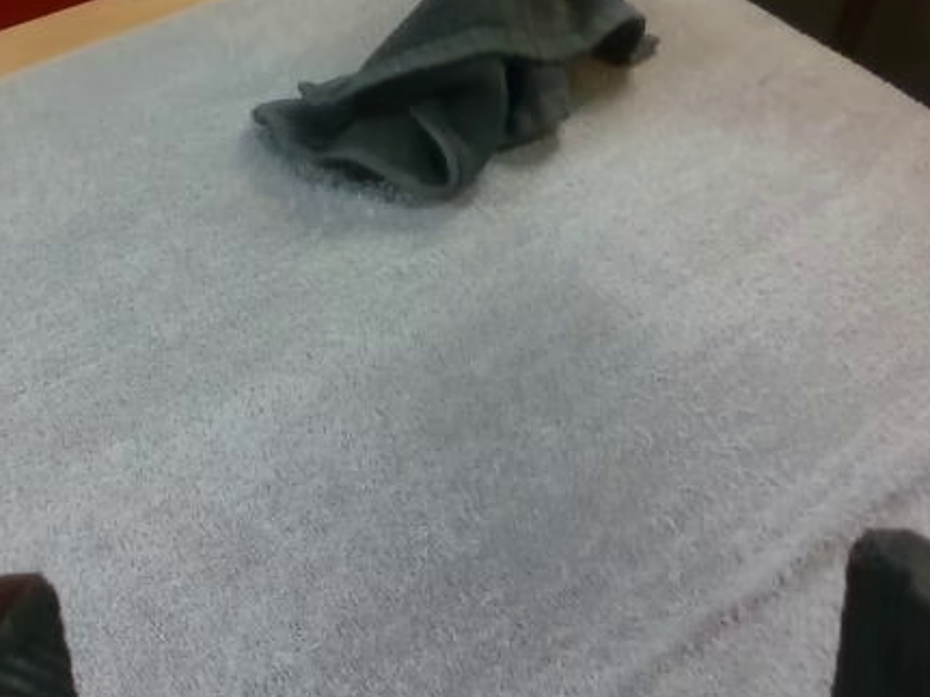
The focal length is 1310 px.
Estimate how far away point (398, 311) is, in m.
0.590
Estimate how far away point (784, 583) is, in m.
0.496
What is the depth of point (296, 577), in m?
0.480
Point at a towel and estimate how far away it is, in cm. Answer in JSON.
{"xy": [467, 85], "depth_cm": 62.6}
